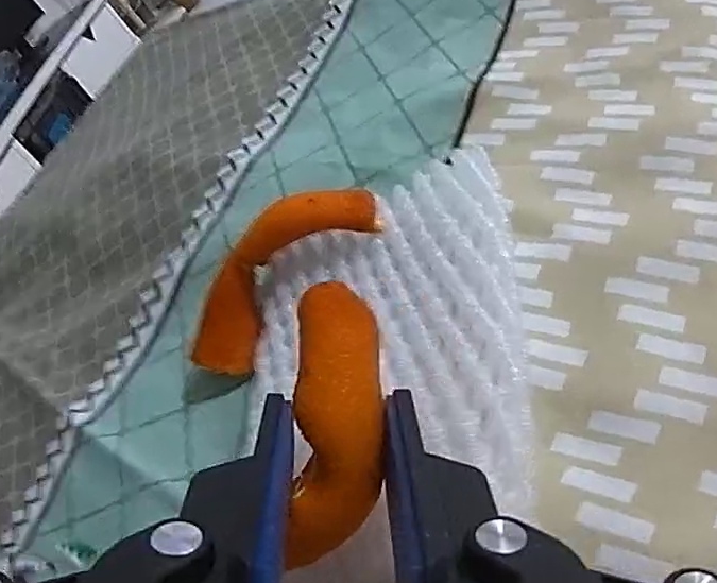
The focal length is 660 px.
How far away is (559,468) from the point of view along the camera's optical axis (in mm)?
120

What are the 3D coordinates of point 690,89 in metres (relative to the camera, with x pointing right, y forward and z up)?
(0.092, 0.156, 0.054)

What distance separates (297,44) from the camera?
27.0 centimetres

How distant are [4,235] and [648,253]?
31.8 centimetres

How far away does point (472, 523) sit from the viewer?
84 mm

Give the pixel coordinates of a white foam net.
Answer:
(450, 283)

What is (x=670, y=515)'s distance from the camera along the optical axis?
0.341ft

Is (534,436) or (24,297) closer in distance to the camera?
(534,436)

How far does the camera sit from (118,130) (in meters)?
0.323

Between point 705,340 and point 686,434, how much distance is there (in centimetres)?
2.1

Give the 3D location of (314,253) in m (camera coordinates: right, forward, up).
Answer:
(-0.012, 0.178, 0.010)

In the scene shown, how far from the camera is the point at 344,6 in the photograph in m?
0.266

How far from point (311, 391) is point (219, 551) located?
41mm

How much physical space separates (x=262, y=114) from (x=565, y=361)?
16.5 centimetres

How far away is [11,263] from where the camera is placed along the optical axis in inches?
11.39

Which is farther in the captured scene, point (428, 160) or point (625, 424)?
point (428, 160)

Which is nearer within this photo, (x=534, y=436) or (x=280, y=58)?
(x=534, y=436)

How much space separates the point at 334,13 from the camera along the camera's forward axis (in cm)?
26.8
